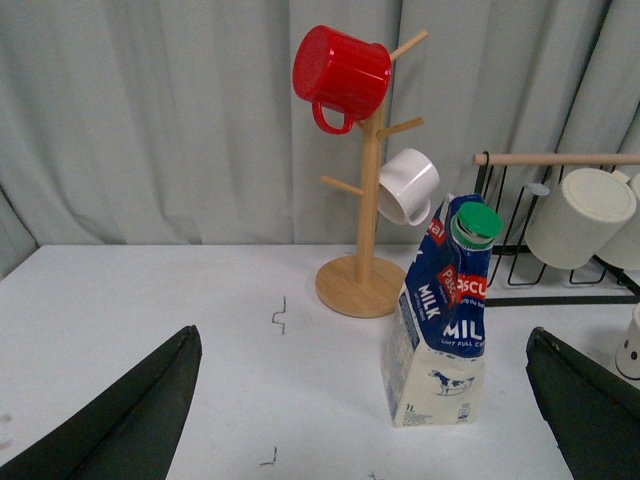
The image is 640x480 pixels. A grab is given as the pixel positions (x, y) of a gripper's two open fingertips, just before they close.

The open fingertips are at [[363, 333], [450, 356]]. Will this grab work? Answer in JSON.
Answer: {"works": false, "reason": "finger_hits_object"}

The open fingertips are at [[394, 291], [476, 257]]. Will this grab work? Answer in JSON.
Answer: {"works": false, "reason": "finger_hits_object"}

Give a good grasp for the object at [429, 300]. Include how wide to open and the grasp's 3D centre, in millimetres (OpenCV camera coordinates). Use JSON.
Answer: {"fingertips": [[419, 230], [518, 250]], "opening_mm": 70, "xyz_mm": [107, -5, 291]}

